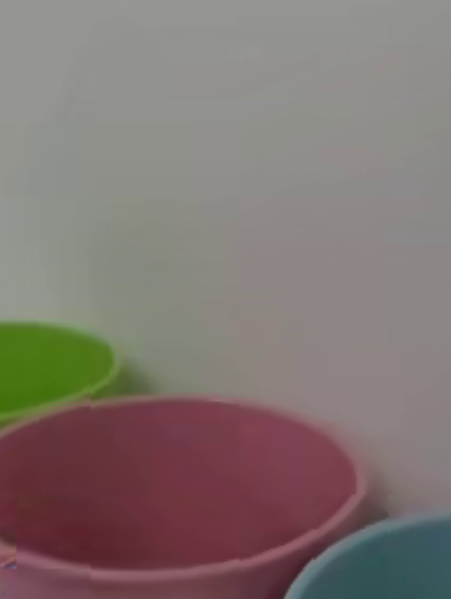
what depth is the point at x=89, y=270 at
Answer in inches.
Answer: Its depth is about 22.0 inches.
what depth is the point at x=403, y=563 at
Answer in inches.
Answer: Its depth is about 12.9 inches.
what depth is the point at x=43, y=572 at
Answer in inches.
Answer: Its depth is about 12.1 inches.
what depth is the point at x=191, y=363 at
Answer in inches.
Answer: Its depth is about 19.9 inches.
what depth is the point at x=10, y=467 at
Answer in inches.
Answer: Its depth is about 16.1 inches.
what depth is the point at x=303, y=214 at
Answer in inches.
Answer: Its depth is about 16.9 inches.
